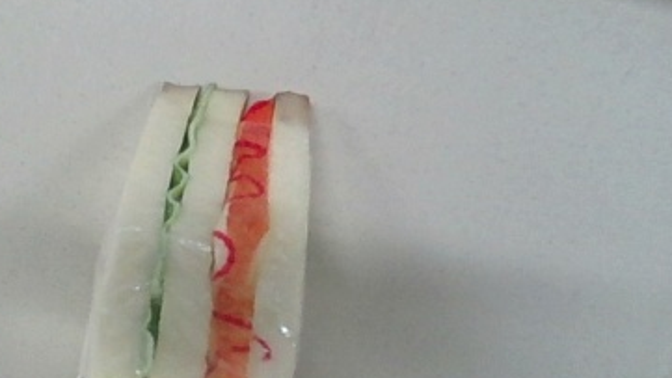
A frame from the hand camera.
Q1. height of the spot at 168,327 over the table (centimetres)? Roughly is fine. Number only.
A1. 8

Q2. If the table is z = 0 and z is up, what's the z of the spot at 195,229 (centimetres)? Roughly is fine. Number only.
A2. 7

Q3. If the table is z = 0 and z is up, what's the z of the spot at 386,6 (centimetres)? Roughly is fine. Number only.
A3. 0

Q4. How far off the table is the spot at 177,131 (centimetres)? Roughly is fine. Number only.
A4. 4

